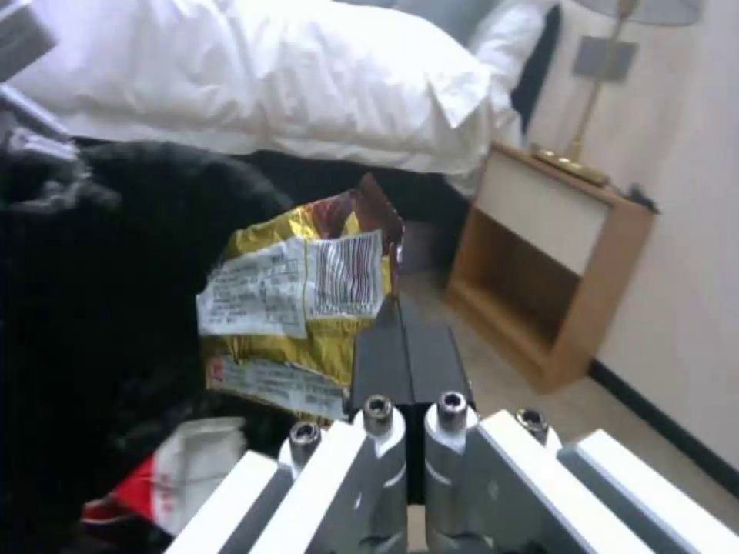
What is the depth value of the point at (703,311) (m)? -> 1.025 metres
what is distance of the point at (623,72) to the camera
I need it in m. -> 1.171 metres
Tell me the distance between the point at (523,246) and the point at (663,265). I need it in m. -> 0.416 metres
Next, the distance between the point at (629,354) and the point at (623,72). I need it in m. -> 0.660 metres
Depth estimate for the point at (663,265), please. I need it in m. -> 1.092 metres
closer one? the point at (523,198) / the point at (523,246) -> The point at (523,198)
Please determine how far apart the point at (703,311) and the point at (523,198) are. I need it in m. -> 0.534 metres
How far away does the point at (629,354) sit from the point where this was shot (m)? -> 1.160 metres
